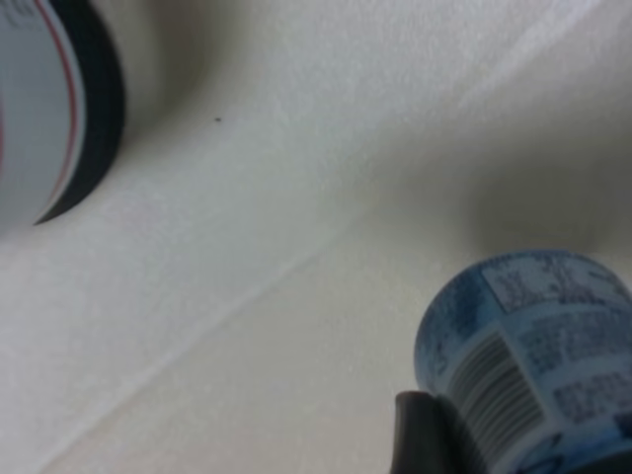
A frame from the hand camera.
Estimate how far point <50, 379> lies from point <153, 95> in the physical scene.
=> about 10.5 centimeters
Which is nearer in depth, point <100, 352> or point <114, 51>?
=> point <114, 51>
Camera-to-point <50, 379> range?
=> about 21.0 centimeters
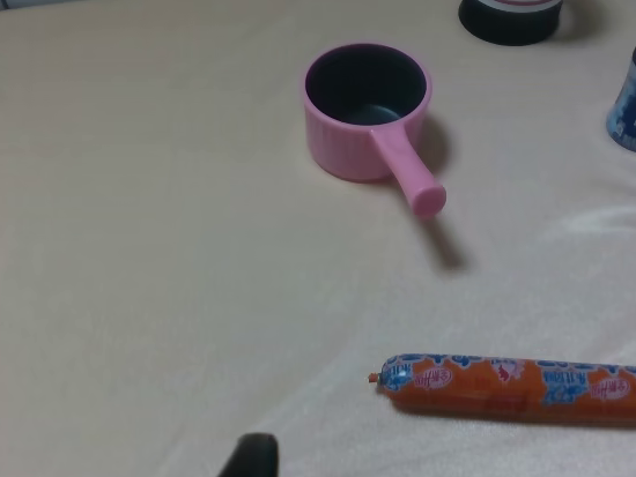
Estimate how far point <279, 21> lies from point <78, 25> in the physical scene.
=> about 17.0 centimeters
Which is nearer in depth, point <142, 222> or point <78, 25>?
=> point <142, 222>
Camera-to-point <36, 259> range?
=> about 45.4 centimeters
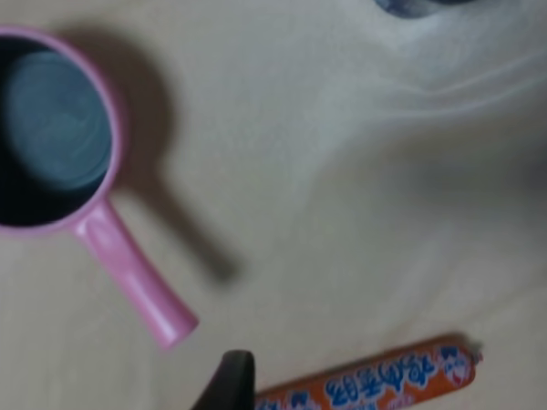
Estimate how far point <9, 106> lies from point <46, 102> in the physical scene.
=> about 1.8 centimeters
Camera-to-point <211, 172> range?
=> about 30.6 centimeters
